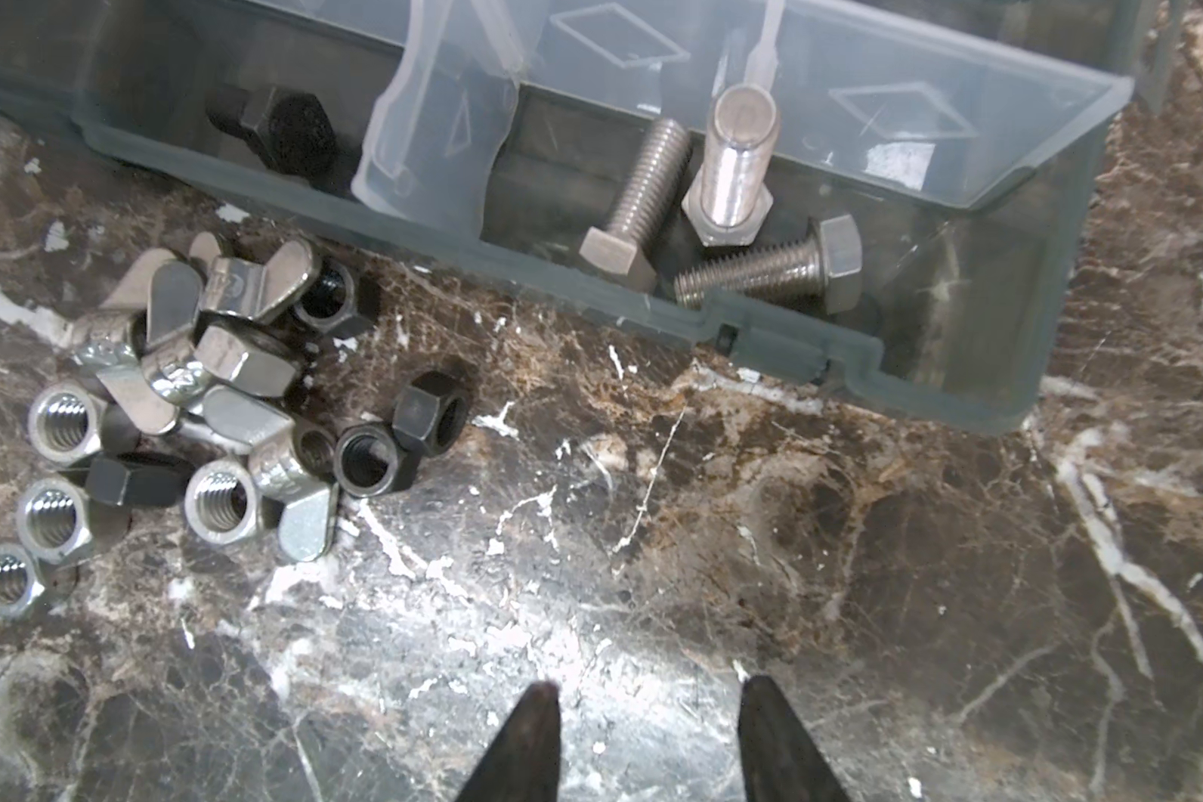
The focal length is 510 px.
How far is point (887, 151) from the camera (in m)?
0.14
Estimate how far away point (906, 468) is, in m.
0.16
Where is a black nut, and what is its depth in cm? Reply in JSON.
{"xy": [433, 407], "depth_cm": 14.4}
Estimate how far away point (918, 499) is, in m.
0.15
